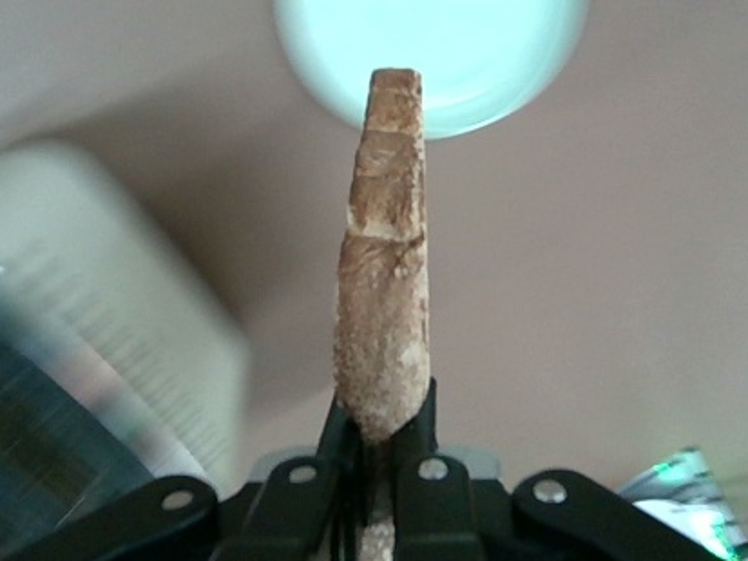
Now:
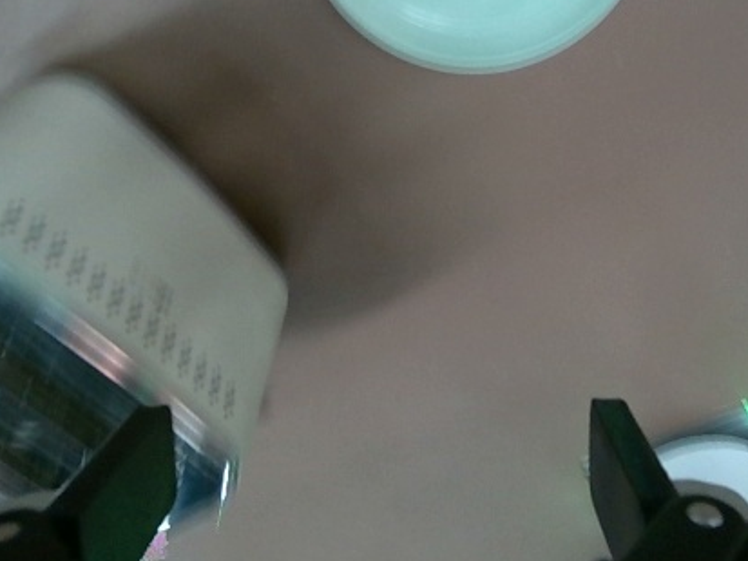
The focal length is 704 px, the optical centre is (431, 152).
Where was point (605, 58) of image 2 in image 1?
[532, 131]
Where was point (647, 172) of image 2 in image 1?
[569, 233]
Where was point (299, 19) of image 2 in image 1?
[271, 96]
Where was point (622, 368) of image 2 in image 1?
[553, 429]
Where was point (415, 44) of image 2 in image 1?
hidden
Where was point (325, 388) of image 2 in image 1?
hidden
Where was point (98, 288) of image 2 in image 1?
[95, 333]
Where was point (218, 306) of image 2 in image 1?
[192, 366]
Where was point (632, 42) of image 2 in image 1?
[554, 117]
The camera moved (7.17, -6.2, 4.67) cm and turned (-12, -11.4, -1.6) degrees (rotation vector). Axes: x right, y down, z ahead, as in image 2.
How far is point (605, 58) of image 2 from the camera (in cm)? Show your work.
Match in image 1: (532, 131)
Lens distortion: small
With the camera's turn undone = (532, 131) rotated by (12, 11.4, 1.6) degrees = (690, -20)
Disparity in x = 690 - 605 = 85 px
Pixels from centre = 690 - 431 = 259 px
Depth = (focal length * move right - pixels from centre * move ahead) / disparity = (704 * 7.17 - 259 * 4.67) / 85 = (5047.68 - 1209.53) / 85 = 3838.15 / 85 = 45.2 cm
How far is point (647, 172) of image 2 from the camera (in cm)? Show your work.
Match in image 1: (569, 233)
Lens distortion: small
With the camera's turn undone = (569, 233) rotated by (12, 11.4, 1.6) degrees = (722, 91)
Disparity in y = 91 - 172 = -81 px
Pixels from centre = 91 - 152 = -61 px
Depth = (focal length * move down - pixels from centre * move ahead) / disparity = (704 * (-6.2) - (-61) * 4.67) / (-81) = (-4364.8 - (-284.87)) / (-81) = -4079.93 / (-81) = 50.4 cm
